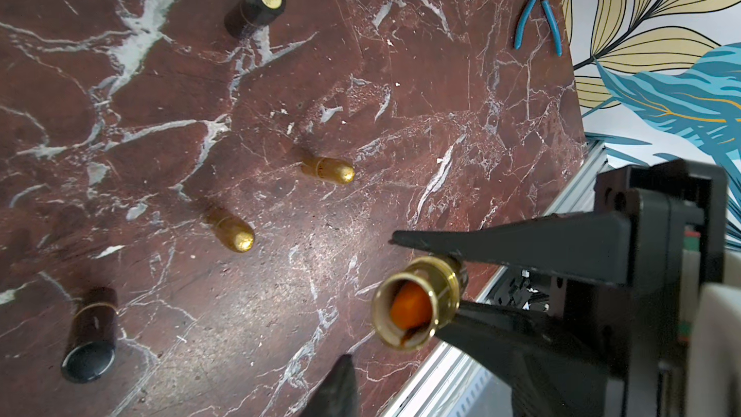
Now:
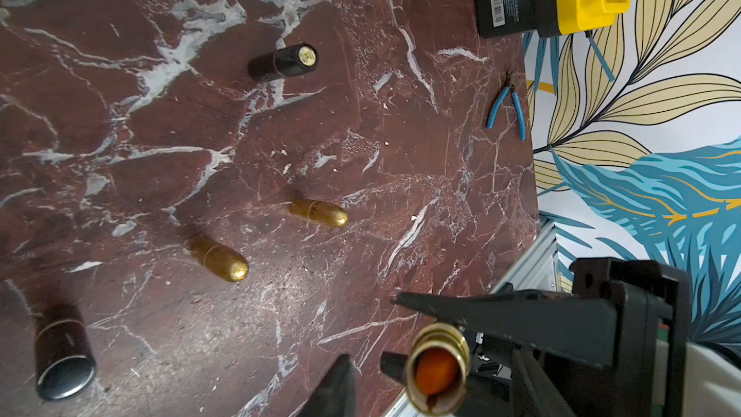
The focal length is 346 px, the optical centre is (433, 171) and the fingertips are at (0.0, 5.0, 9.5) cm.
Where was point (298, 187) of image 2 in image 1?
[306, 145]
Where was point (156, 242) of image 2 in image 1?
[171, 220]
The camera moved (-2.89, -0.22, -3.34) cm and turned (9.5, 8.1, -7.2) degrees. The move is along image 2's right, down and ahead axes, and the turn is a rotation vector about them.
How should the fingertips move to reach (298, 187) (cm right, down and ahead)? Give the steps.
Same point in image 1: (306, 145)
Lens distortion: small
Without the rotation = (306, 145) rotated by (-9.5, -8.1, 7.2) degrees = (248, 183)
Disparity in x = 248 − 298 = -50 px
Pixels from centre = 248 − 433 = -185 px
Depth = (focal length × move right − pixels from centre × move ahead) ÷ disparity = (346 × (-2.89) − (-185) × (-3.34)) ÷ (-50) = (-999.94 − 617.9) ÷ (-50) = -1617.84 ÷ (-50) = 32.4 cm
Right of the camera = (x − centre x) × depth ÷ focal length = (298 − 433) × 32.4 ÷ 346 = -12.6 cm
Down from the camera = (y − centre y) × depth ÷ focal length = (187 − 171) × 32.4 ÷ 346 = 1.5 cm
From the fingertips = (right, down, depth) − fingertips = (-12.6, 1.5, 32.4) − (0.0, 5.0, 9.5) = (-12.6, -3.5, 22.9) cm
Between the fingers? no
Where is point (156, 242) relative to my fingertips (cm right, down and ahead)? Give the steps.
Same point in image 1: (171, 220)
Lens distortion: small
Without the rotation = (171, 220) rotated by (-9.5, -8.1, 7.2) degrees = (64, 248)
Disparity in x = 64 − 156 = -92 px
Pixels from centre = 64 − 433 = -369 px
Depth = (focal length × move right − pixels from centre × move ahead) ÷ disparity = (346 × (-2.89) − (-369) × (-3.34)) ÷ (-92) = (-999.94 − 1232.46) ÷ (-92) = -2232.4 ÷ (-92) = 24.3 cm
Right of the camera ≈ -19.5 cm
Down from the camera ≈ 4.7 cm
From the fingertips = (right, down, depth) − fingertips = (-19.5, 4.7, 24.3) − (0.0, 5.0, 9.5) = (-19.5, -0.3, 14.8) cm
Between the fingers? no
